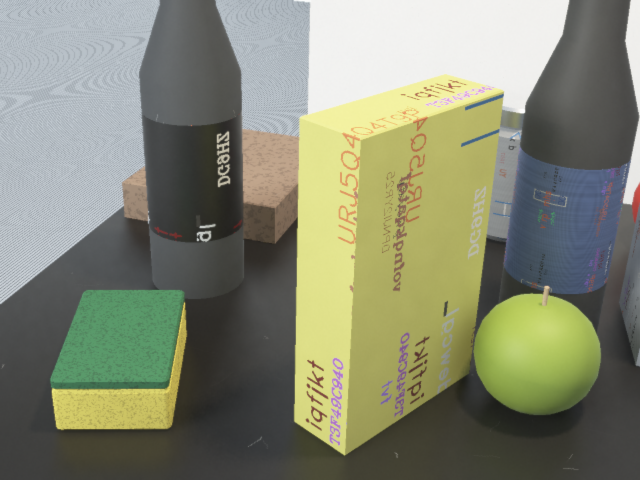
[request] Point column 150, row 21 or the sponge at pixel column 121, row 361, farther from camera?
[reply] point column 150, row 21
[request] Give me the range from the camera to the box at pixel column 390, row 252. Report lengths in cm. Round it.
[reply] 40
[request] Point column 437, row 363 or point column 221, row 317, which one's closer?
[reply] point column 437, row 363
